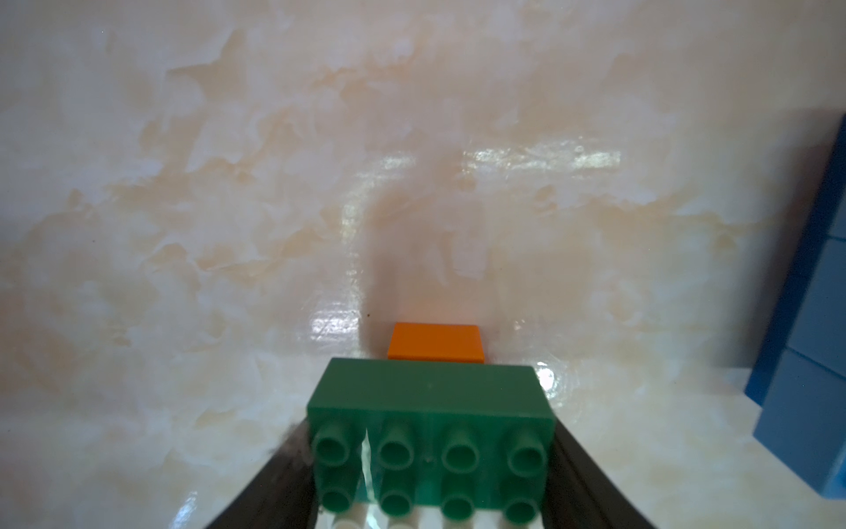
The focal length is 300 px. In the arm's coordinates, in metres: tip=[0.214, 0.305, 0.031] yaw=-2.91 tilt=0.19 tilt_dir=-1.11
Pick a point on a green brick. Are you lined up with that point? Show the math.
Green brick: at (431, 412)
Where the gripper would land: (425, 427)
Error right in the picture ≈ 0.002 m
Error up in the picture ≈ 0.025 m
Picture right, in the arm's axes = (cos(yaw), sin(yaw)) = (cos(-2.91), sin(-2.91)) = (-0.973, -0.230)
Picture up, in the arm's axes = (-sin(yaw), cos(yaw)) = (0.230, -0.973)
Move = error right × picture right + error up × picture up = 0.002 × (-0.973, -0.230) + 0.025 × (0.230, -0.973) = (0.004, -0.025) m
New position = tip + move = (0.214, 0.305) + (0.004, -0.025) = (0.218, 0.280) m
Distance to move = √(0.004² + (-0.025)²) = 0.025 m
Lined up (within 0.02 m)? 0.025 ≥ 0.02, so no
